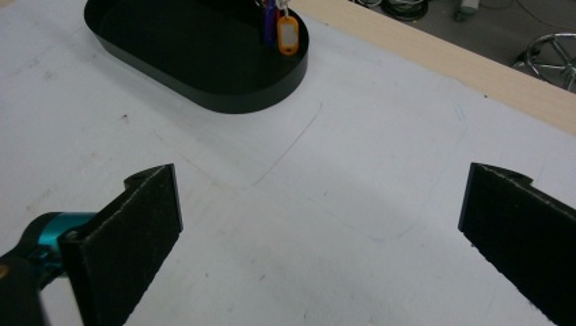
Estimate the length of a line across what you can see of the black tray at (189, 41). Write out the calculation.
Real size ≈ 22.2 cm
Edges: (116, 56), (306, 56)
Apparent size = 306 − 116 = 190 px
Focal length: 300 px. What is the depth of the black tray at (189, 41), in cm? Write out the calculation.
Depth = focal length × real size ÷ apparent size = 300 × 22.2 ÷ 190 = 35.1 cm
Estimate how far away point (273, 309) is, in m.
0.222
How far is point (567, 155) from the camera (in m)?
0.274
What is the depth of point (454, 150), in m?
0.282
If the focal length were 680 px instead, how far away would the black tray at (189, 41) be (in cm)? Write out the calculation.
Depth = focal length × real size ÷ apparent size = 680 × 22.2 ÷ 190 = 79.5 cm
